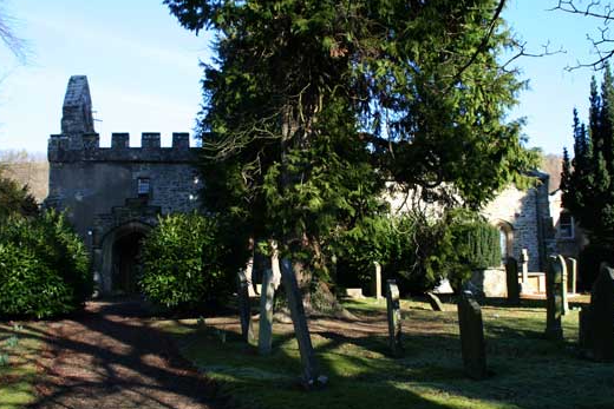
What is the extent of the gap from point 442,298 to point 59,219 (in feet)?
40.4

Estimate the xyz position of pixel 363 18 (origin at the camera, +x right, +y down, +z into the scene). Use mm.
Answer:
(1127, -3742, 13219)

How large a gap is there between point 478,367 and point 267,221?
7462 mm

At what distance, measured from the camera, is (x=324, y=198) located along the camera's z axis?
43.7 feet

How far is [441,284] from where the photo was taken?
1009 inches

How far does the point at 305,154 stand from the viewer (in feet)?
45.5

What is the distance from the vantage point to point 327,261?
628 inches

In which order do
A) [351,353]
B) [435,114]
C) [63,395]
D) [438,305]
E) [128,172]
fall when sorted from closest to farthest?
[63,395] → [351,353] → [435,114] → [438,305] → [128,172]

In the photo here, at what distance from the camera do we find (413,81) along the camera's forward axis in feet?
44.7

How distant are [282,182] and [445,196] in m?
3.75

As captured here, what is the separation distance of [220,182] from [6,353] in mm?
6975

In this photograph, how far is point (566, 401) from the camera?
21.7 feet

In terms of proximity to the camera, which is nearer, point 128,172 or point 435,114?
point 435,114

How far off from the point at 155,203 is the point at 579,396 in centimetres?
2837

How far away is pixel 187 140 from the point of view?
33.3m

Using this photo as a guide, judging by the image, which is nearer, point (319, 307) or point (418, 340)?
point (418, 340)

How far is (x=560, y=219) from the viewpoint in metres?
39.5

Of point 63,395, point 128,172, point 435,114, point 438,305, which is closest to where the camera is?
point 63,395

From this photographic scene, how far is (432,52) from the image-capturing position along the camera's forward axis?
13.7 meters

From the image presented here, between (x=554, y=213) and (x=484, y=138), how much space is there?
2975 cm

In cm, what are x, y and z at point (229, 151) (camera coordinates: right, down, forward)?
(-181, -124, 1542)

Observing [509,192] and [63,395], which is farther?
[509,192]

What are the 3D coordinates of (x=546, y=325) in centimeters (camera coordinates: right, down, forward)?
(443, 225, 1200)
